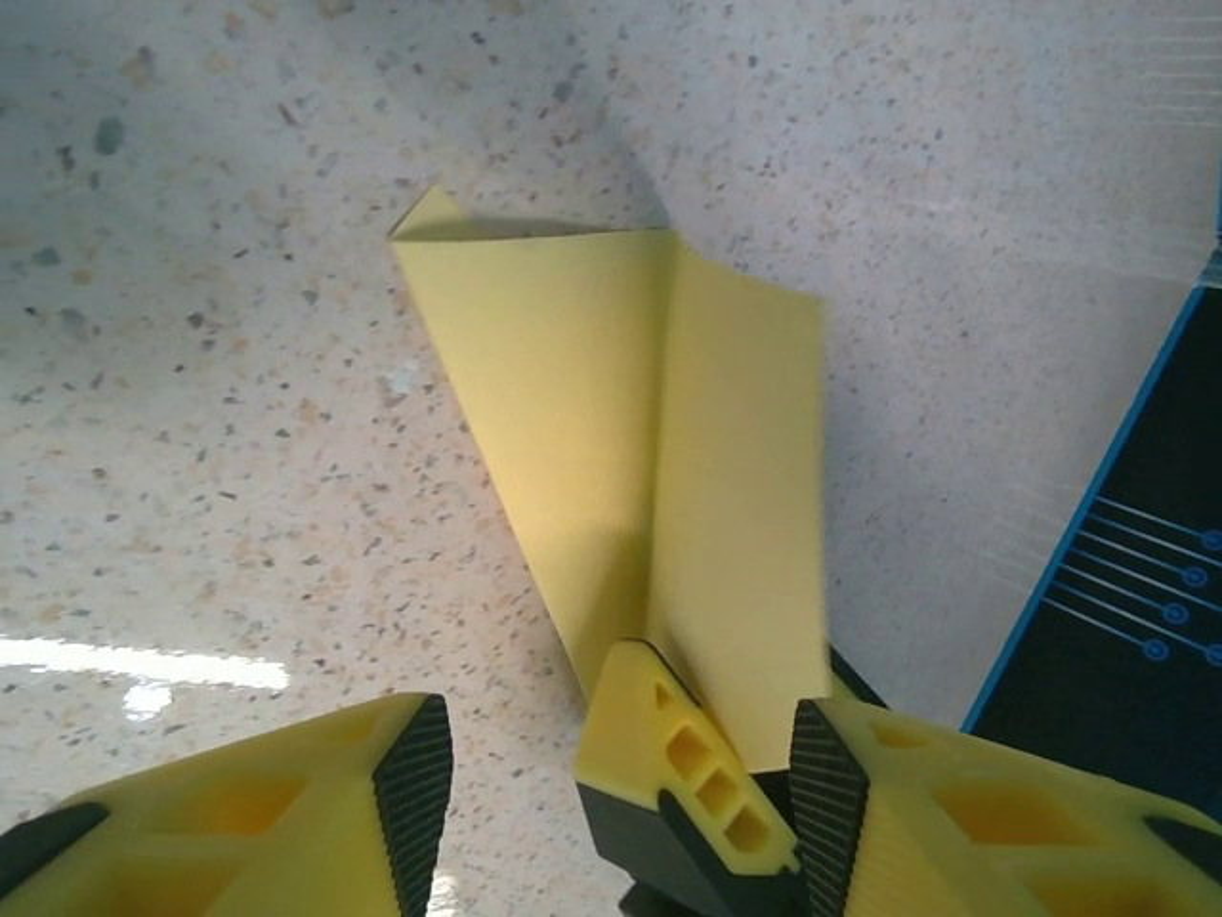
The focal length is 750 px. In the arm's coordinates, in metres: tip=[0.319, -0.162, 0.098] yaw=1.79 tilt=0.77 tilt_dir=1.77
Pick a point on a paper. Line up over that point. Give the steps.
Paper: pixel (638, 383)
Spot straight below the gripper: (318, 477)
Gap right in the picture ≈ 0.085 m
Gap up in the picture ≈ -0.003 m
Picture right, in the arm's axes = (cos(yaw), sin(yaw)) = (cos(1.79), sin(1.79)) = (-0.217, 0.976)
Picture up, in the arm's axes = (-sin(yaw), cos(yaw)) = (-0.976, -0.217)
Move = gap right * picture right + gap up * picture up = 0.085 * (-0.217, 0.976) + (-0.003) * (-0.976, -0.217) = (-0.016, 0.084) m
Target = tip + move = (0.319, -0.162) + (-0.016, 0.084) = (0.303, -0.078) m
Distance to move = sqrt((-0.016)^2 + 0.084^2) = 0.086 m
Lined up before the move (within 0.02 m)? 0.086 >= 0.02, so no
